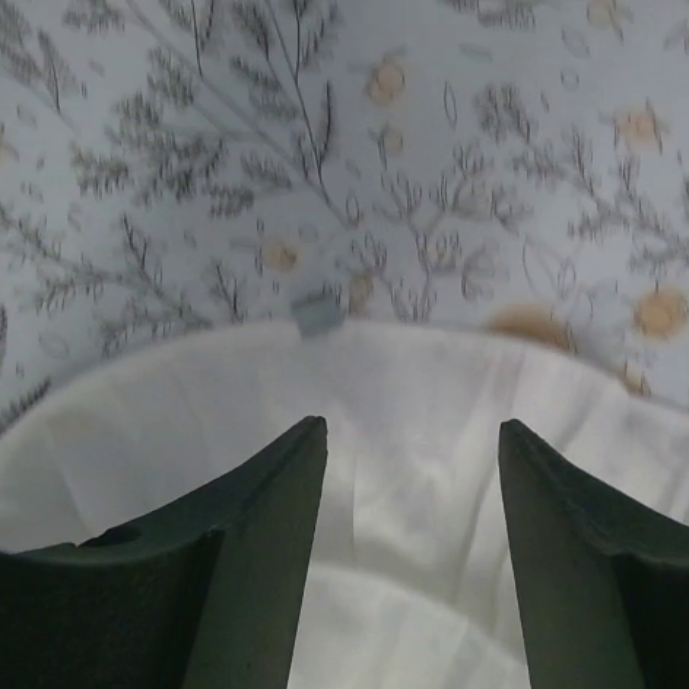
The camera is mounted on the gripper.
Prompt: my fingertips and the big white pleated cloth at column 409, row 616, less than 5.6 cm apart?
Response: no

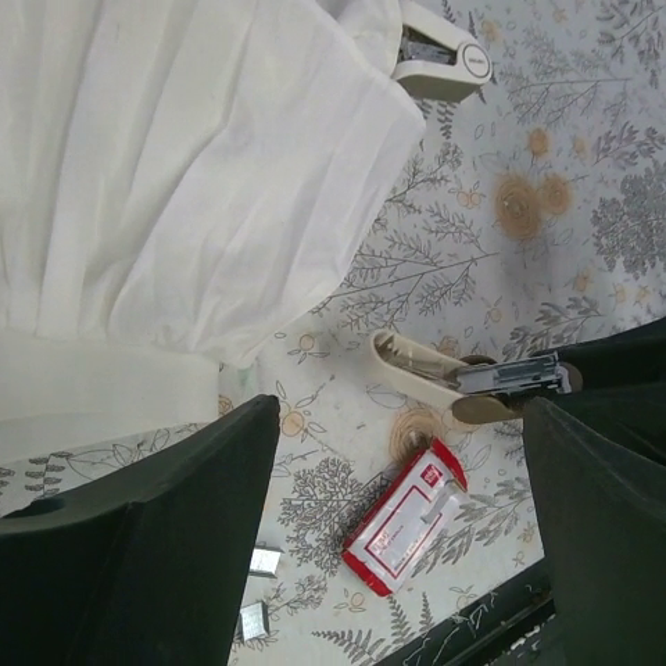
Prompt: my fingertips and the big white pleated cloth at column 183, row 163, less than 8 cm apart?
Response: no

